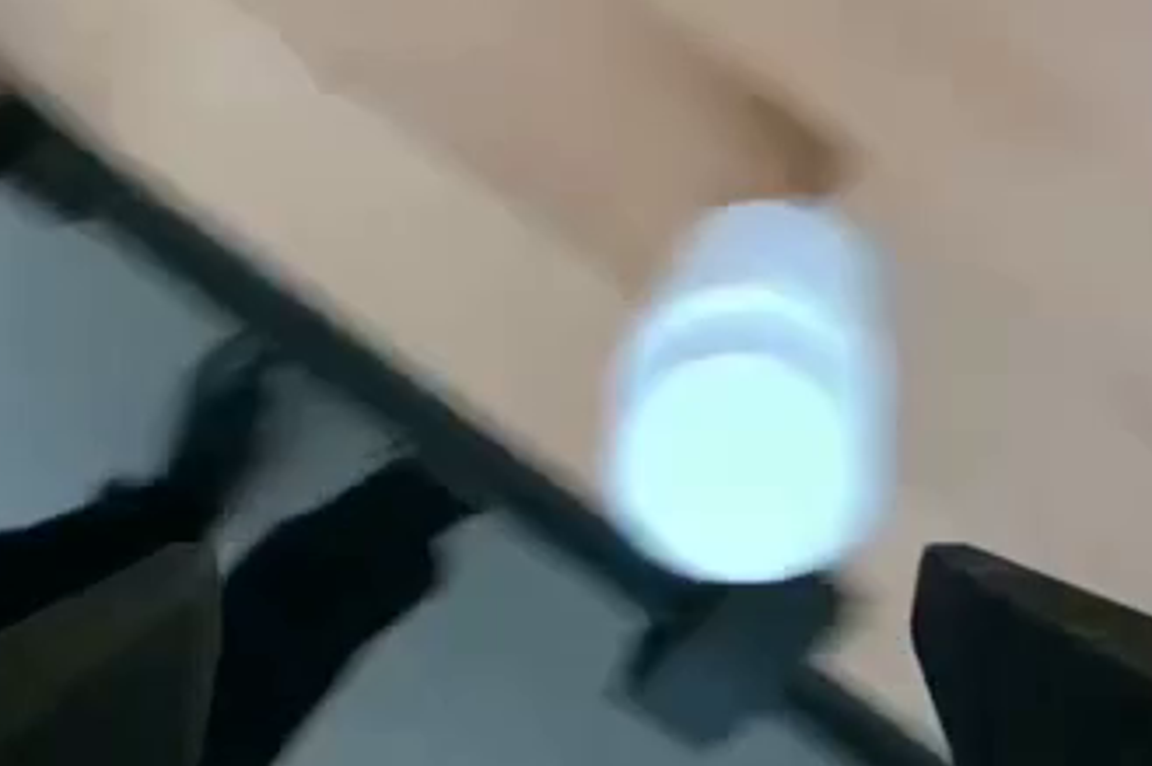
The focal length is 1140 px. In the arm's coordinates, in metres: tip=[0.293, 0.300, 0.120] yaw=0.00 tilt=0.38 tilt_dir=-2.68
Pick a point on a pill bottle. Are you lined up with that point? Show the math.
Pill bottle: at (747, 396)
Where the gripper would land: (669, 338)
Error right in the picture ≈ 0.012 m
Error up in the picture ≈ -0.003 m
Picture right, in the arm's axes = (cos(yaw), sin(yaw)) = (cos(0.00), sin(0.00)) = (1.000, 0.000)
Picture up, in the arm's axes = (-sin(yaw), cos(yaw)) = (0.000, 1.000)
Move = error right × picture right + error up × picture up = 0.012 × (1.000, 0.000) + (-0.003) × (0.000, 1.000) = (0.012, -0.003) m
New position = tip + move = (0.293, 0.300) + (0.012, -0.003) = (0.305, 0.297) m
Distance to move = √(0.012² + (-0.003)²) = 0.012 m
Lined up (within 0.02 m)? 0.012 < 0.02, so yes
